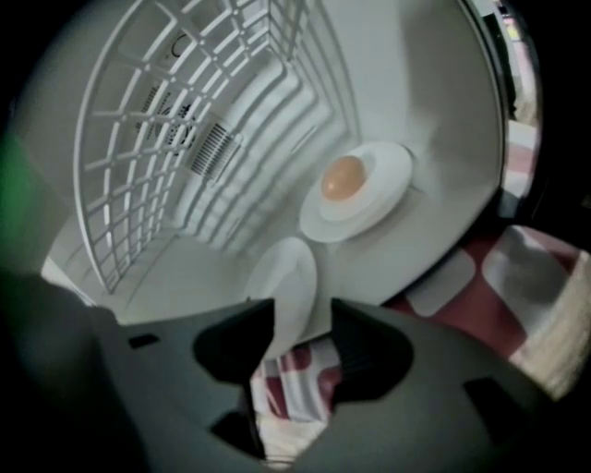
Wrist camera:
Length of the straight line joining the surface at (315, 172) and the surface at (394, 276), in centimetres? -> About 19.6 centimeters, straight-line.
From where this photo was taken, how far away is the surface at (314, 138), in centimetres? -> About 19.1 centimeters.
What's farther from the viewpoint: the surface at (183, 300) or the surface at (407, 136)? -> The surface at (183, 300) sits farther back.
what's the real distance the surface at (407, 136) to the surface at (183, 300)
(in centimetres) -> About 35.6 centimeters.
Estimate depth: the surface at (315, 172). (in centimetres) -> Its depth is about 22.3 centimeters.
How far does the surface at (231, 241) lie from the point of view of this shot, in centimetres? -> Close to 27.9 centimeters.
